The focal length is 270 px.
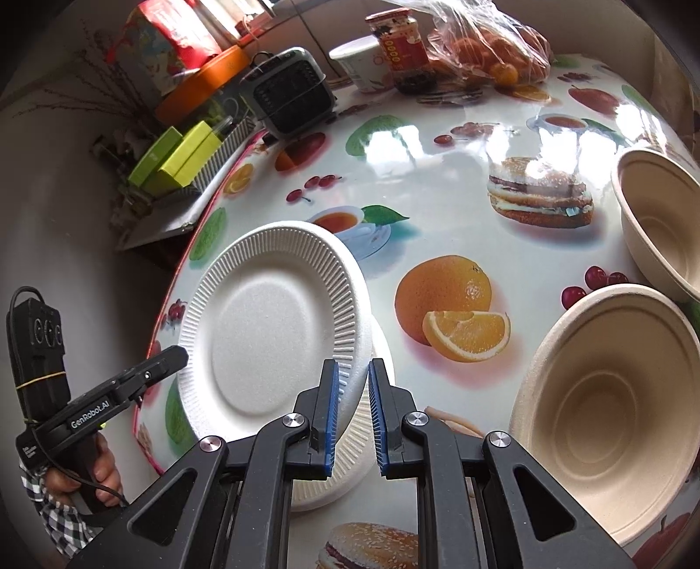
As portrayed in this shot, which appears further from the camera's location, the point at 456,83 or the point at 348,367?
the point at 456,83

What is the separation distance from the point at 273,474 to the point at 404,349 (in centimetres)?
12.3

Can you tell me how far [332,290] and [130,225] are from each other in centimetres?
104.1

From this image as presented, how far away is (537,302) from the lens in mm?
137

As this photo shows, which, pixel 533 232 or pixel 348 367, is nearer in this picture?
pixel 348 367

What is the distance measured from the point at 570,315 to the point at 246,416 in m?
0.19

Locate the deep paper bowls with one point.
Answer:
[608,411]

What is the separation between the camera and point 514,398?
123 millimetres

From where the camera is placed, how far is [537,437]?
3.87 inches

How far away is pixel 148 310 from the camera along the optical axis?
92.7 centimetres

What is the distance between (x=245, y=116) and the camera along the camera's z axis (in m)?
0.55

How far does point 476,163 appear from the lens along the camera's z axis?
0.655 ft

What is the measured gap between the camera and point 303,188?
0.28 m

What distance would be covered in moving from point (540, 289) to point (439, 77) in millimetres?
341

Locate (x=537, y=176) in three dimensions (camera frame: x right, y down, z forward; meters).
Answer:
(0.157, -0.101, 0.168)

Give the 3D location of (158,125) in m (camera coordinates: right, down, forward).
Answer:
(-0.632, -0.567, 0.582)

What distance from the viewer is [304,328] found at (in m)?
0.16
